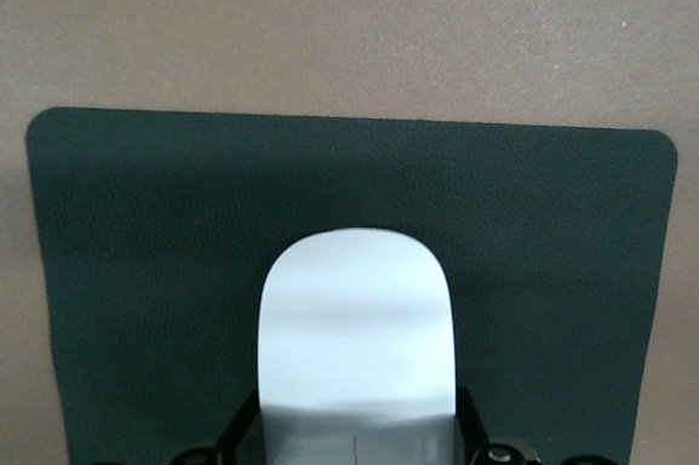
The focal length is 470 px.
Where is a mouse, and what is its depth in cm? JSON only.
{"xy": [356, 349], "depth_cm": 14.6}
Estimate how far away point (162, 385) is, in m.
0.160
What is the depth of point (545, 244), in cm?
16.2
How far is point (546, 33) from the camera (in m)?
0.145
